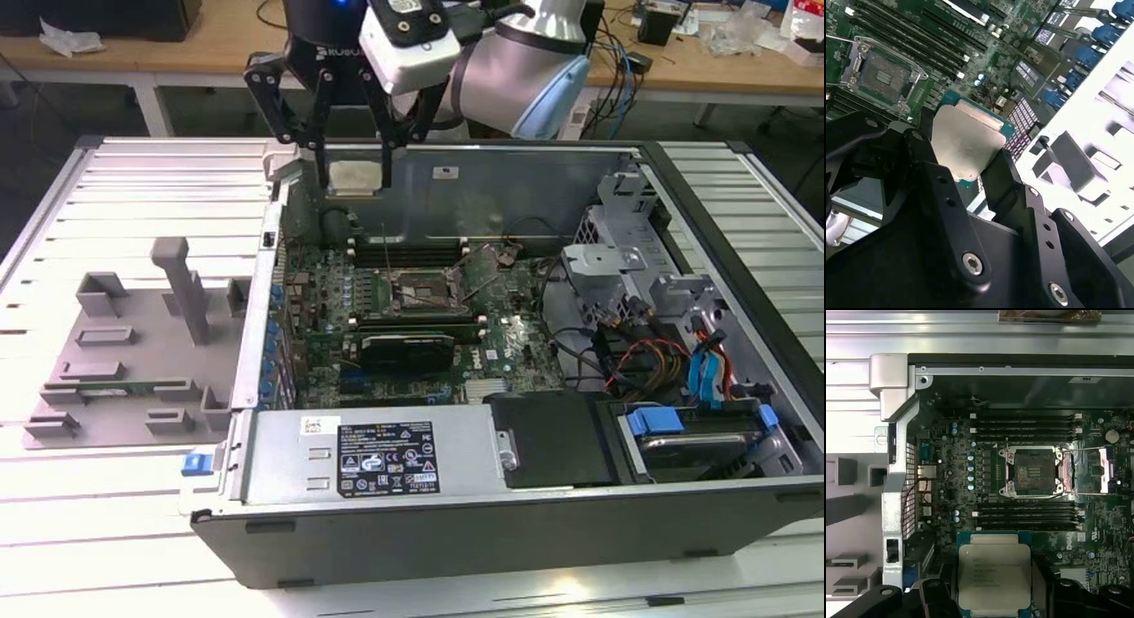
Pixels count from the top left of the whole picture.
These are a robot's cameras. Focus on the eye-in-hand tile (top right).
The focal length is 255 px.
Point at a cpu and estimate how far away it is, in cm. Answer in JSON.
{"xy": [967, 138], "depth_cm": 14.2}
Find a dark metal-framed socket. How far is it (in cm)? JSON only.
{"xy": [884, 72], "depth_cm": 33.8}
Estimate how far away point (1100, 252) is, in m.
0.095
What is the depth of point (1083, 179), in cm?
27.5
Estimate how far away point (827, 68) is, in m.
0.340
